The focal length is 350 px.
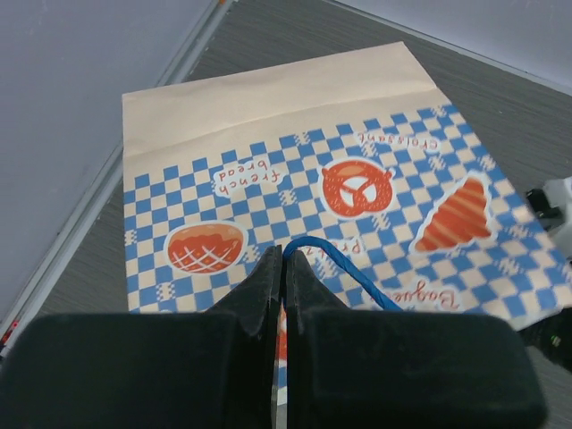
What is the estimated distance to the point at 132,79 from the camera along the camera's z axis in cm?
47.8

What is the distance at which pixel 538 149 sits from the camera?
0.475 m

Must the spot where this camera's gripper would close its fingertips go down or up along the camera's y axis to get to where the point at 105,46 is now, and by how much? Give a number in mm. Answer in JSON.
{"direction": "up", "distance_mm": 215}

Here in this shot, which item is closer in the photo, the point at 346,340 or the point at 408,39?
the point at 346,340

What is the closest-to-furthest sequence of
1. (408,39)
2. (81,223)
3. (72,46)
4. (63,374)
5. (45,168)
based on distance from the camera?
(63,374) < (72,46) < (45,168) < (81,223) < (408,39)

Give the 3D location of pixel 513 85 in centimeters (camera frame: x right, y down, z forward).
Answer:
(32.9, -19.0, 50.2)

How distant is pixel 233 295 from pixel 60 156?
16.62 inches

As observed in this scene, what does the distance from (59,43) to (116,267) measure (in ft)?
0.814

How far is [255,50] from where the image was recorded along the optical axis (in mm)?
510

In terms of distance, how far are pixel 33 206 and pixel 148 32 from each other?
0.266 meters

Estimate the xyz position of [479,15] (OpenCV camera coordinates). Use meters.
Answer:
(0.268, -0.278, 0.481)

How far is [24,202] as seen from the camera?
0.396m

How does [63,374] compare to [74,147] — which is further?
[74,147]

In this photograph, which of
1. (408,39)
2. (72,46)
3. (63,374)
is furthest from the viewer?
(408,39)

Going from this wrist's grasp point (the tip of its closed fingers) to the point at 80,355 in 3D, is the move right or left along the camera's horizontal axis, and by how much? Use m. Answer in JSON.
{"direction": "left", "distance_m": 0.017}

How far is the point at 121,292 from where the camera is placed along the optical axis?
1.355ft

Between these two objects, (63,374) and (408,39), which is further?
(408,39)

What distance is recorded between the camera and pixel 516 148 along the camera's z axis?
47.4 centimetres

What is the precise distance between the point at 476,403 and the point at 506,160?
529 millimetres

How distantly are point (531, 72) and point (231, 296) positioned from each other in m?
0.612

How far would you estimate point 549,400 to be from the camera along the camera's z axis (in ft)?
1.277

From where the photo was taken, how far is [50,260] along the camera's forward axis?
439mm

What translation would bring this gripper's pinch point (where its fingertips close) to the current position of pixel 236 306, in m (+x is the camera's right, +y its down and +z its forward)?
(-0.010, 0.005, -0.064)

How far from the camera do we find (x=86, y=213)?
1.509ft

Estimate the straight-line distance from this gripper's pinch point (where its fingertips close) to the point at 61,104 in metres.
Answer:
0.368

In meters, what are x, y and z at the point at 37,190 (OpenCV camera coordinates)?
(-0.290, -0.030, 0.406)

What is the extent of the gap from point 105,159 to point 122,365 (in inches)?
20.61
